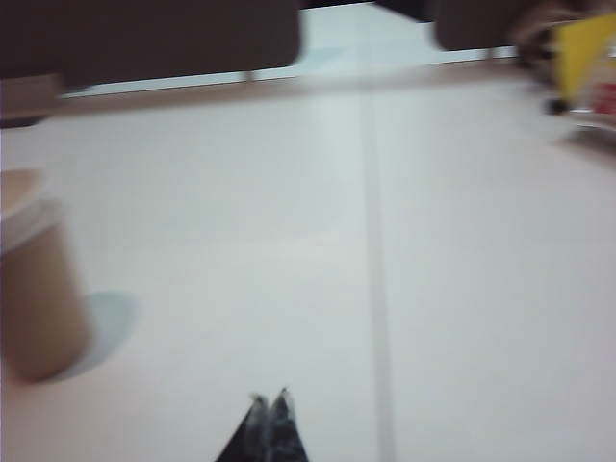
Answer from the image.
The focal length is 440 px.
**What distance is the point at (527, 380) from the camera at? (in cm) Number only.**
23.6

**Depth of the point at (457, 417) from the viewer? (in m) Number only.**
0.223

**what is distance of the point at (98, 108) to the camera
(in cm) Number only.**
73.5

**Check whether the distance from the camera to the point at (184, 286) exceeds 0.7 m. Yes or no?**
no

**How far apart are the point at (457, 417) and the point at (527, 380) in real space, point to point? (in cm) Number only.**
4.6

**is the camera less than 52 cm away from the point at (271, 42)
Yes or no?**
no

